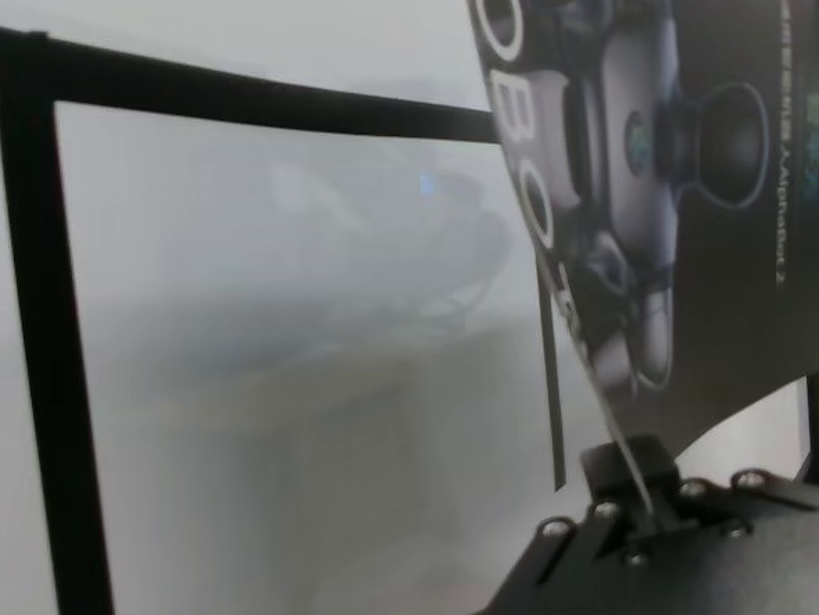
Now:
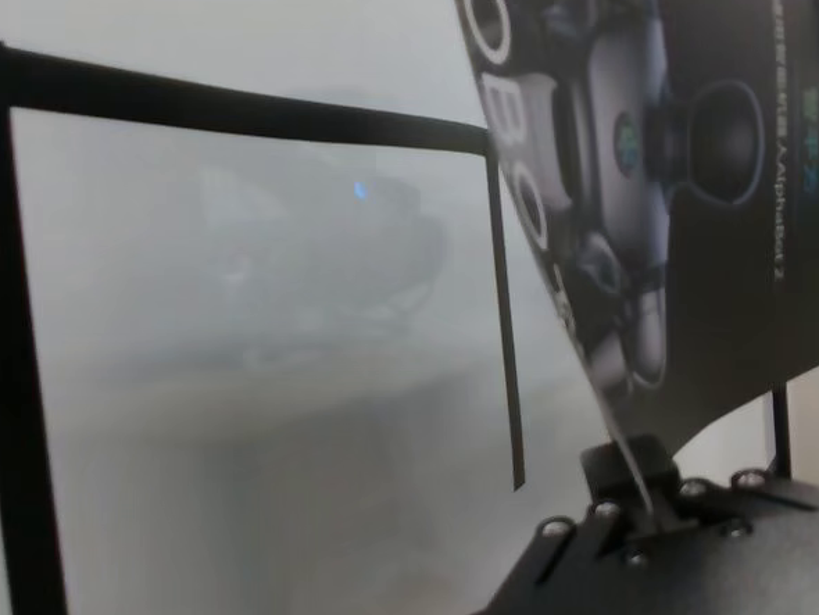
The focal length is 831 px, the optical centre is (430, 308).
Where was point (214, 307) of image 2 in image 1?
[269, 312]
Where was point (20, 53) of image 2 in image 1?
[62, 45]
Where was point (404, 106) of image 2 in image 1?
[462, 94]
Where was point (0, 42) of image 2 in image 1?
[44, 33]
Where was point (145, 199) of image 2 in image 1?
[196, 198]
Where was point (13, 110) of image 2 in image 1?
[58, 104]
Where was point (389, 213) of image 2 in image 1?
[447, 208]
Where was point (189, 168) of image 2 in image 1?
[242, 165]
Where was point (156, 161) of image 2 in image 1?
[207, 158]
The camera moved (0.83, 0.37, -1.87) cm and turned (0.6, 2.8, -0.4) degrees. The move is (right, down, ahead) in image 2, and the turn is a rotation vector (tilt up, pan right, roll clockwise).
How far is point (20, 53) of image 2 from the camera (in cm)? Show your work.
Same point in image 1: (62, 45)
Lens distortion: small
Corrected for the turn = (62, 45) rotated by (-0.6, -2.8, 0.4) degrees = (16, 46)
Parallax in y = 46 - 53 = -7 px, too small to triangulate
Depth ~ 22.1 cm
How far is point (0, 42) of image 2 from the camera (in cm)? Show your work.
Same point in image 1: (44, 33)
Lens distortion: small
Corrected for the turn = (44, 33) rotated by (-0.6, -2.8, 0.4) degrees = (-3, 33)
Parallax in y = 33 - 42 = -9 px, too small to triangulate
Depth ~ 21.6 cm
